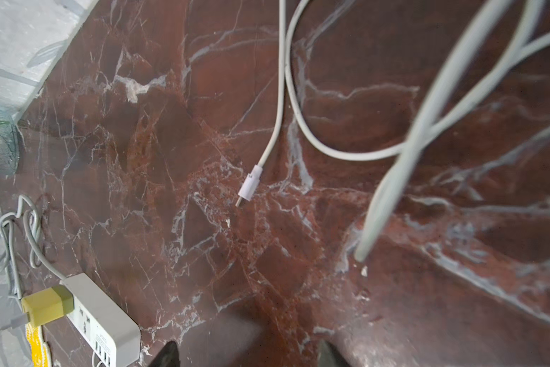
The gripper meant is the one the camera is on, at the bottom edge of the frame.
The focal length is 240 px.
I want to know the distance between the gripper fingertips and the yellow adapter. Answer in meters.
0.335 m.
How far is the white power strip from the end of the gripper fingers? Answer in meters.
0.273 m.
